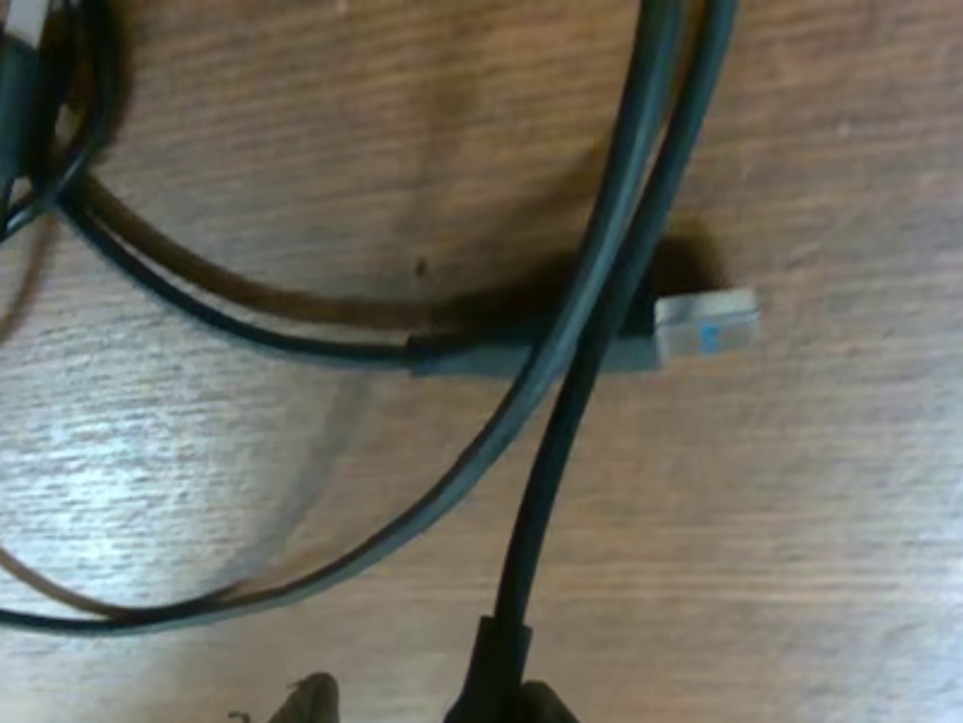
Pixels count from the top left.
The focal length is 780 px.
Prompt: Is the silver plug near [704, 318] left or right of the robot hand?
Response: right

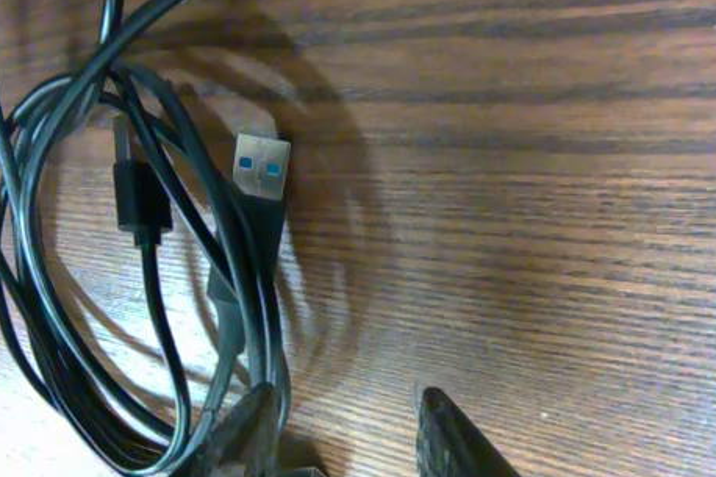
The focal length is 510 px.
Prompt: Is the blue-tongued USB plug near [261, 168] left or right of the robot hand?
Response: left

